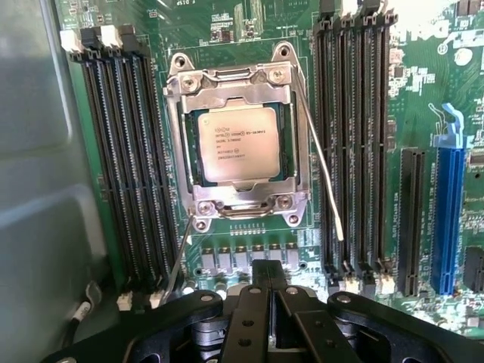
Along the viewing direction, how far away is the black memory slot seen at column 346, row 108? roughly 158mm
